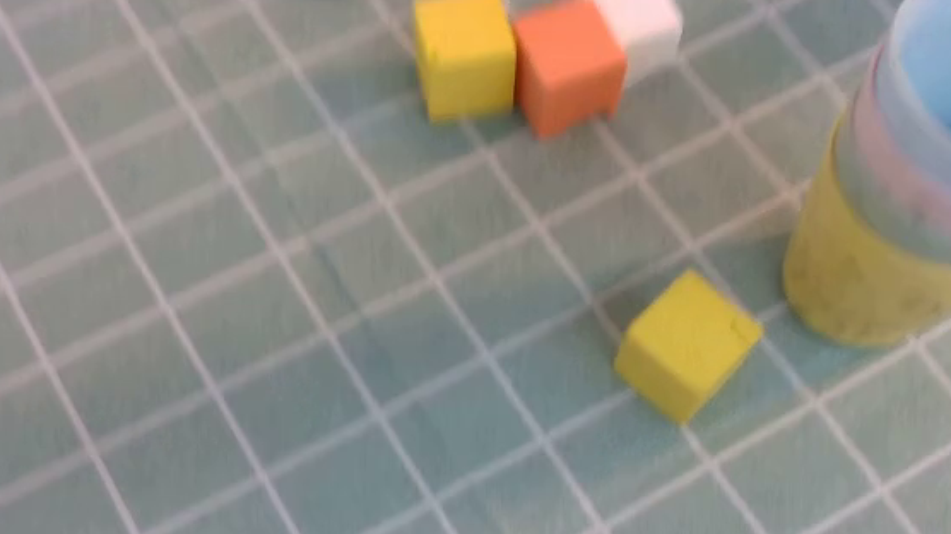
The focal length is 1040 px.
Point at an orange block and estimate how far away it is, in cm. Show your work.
Position in the image: (573, 62)
Edges: (518, 82), (618, 44)
Span in the image = √((618 - 518)² + (82 - 44)²) = 107 px
Physical span ≈ 4.1 cm
Depth = focal length · physical span / span in the image = 1040 · 4.1 / 107 = 39.9 cm
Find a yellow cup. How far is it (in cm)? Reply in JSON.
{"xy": [866, 293], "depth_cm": 35.0}
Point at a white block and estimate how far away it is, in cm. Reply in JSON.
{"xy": [642, 16], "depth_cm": 41.7}
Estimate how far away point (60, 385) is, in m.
0.38
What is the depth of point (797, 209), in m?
0.42
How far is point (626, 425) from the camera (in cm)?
38.5
